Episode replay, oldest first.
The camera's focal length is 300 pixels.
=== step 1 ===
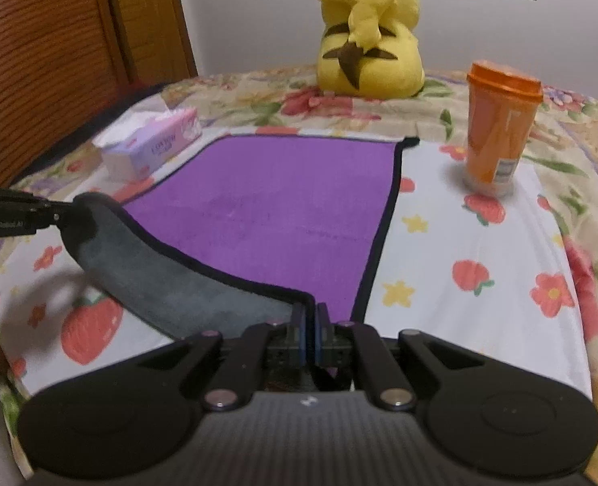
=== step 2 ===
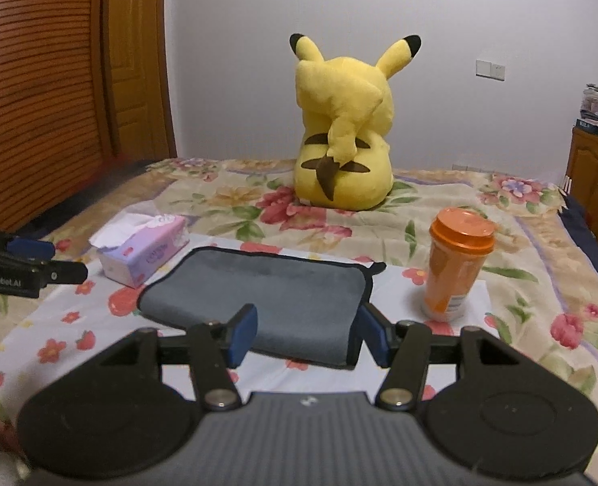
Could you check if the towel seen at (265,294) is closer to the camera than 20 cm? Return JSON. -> {"answer": false}
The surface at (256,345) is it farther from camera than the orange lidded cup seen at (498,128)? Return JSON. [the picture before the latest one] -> {"answer": false}
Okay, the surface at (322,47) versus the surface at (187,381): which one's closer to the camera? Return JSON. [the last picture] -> {"answer": "surface at (187,381)"}
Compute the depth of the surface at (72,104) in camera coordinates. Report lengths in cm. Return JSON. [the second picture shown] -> {"answer_cm": 66.4}
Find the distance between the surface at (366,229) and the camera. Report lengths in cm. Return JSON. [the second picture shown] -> {"answer_cm": 60.4}
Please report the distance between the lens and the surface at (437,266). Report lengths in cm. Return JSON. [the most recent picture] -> {"answer_cm": 32.8}
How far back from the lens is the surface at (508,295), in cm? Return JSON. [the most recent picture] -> {"answer_cm": 38.8}
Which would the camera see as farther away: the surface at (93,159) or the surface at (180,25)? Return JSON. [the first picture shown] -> {"answer": "surface at (180,25)"}
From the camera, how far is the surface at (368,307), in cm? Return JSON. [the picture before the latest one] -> {"answer_cm": 19.9}
